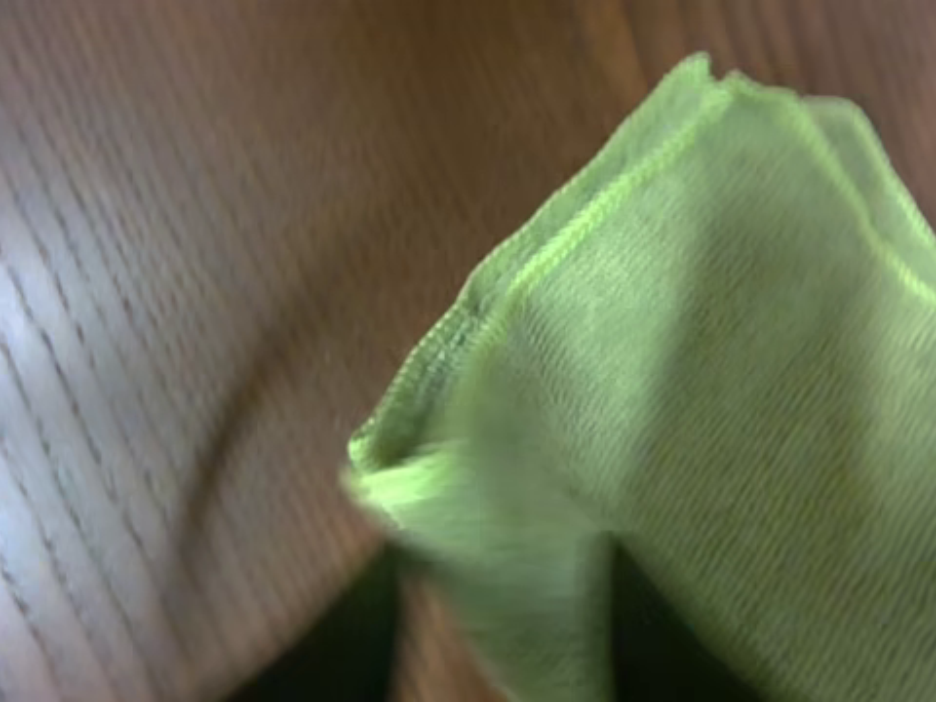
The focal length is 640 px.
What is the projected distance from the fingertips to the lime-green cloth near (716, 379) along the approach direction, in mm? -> 66 mm
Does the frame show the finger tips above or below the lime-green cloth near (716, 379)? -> Below
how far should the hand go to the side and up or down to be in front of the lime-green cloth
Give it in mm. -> Right by 52 mm, up by 0 mm
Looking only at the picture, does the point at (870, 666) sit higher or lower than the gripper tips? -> Lower
